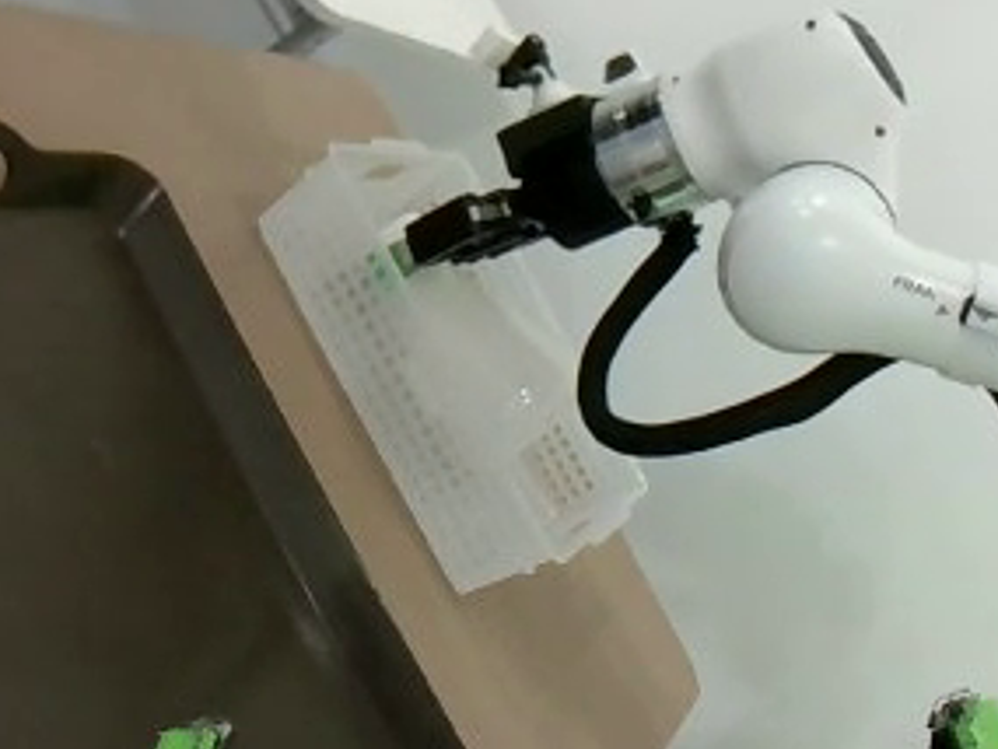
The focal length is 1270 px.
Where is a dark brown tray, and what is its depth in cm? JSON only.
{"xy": [92, 533], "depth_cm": 51.3}
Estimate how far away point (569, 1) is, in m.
1.588
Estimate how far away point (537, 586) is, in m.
0.853
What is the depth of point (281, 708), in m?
0.560
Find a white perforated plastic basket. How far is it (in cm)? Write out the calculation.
Pixel: (449, 358)
Edge pixels: (335, 148), (562, 558)
Apparent span = √((562 - 335)² + (558 - 148)²) = 469 px
True span ≈ 27.5 cm
Distance = focal length · true span / apparent span = 1270 · 27.5 / 469 = 74.5 cm
